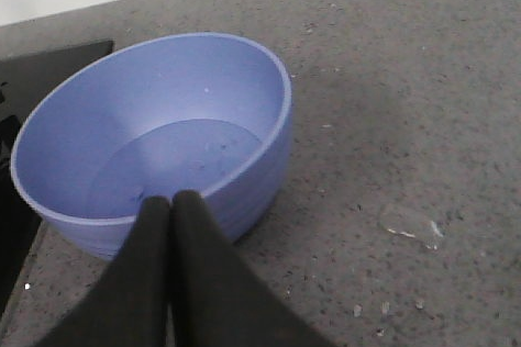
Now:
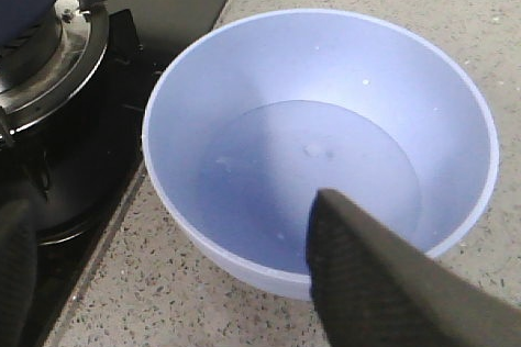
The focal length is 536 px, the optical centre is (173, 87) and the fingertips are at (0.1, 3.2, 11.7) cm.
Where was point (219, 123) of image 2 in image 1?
[97, 163]
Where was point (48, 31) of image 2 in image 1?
out of view
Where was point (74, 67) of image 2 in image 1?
out of view
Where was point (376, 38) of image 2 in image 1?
[198, 49]
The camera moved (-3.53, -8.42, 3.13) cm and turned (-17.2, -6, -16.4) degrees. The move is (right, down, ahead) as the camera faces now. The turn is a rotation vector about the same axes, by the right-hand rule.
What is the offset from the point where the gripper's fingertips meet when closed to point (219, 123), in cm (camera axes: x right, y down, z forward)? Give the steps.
Match in image 1: (97, 163)
Lens distortion: small
With the camera's turn undone = (97, 163) rotated by (17.2, 6, 16.4) degrees = (158, -14)
Parallax in y = -14 - 123 = -137 px
Pixels from centre = -14 - 87 = -101 px
Depth = (focal length * move down - pixels from centre * move ahead) / parallax = (536 * (-8.42) - (-101) * 3.13) / (-137) = (-4513.12 - (-316.13)) / (-137) = -4196.99 / (-137) = 30.6 cm
Right of the camera = (x - centre x) * depth / focal length = (219 - 173) * 30.6 / 536 = 2.6 cm
Down from the camera = (y - centre y) * depth / focal length = (123 - 87) * 30.6 / 536 = 2.1 cm
From the fingertips = (right, down, depth) - fingertips = (2.6, 2.1, 30.6) - (0.1, 3.2, 11.7) = (2.5, -1.1, 18.9) cm
Between the fingers? no
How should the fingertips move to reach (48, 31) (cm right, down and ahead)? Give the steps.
Match in image 1: out of view, so can't triangulate
Depth ≈ 36.4 cm
Right of the camera = (x - centre x) * depth / focal length = (48 - 173) * 36.4 / 536 = -8.5 cm
Down from the camera = (y - centre y) * depth / focal length = (31 - 87) * 36.4 / 536 = -3.8 cm
From the fingertips = (right, down, depth) - fingertips = (-8.5, -3.8, 36.4) - (0.1, 3.2, 11.7) = (-8.6, -7.0, 24.7) cm
Between the fingers? no
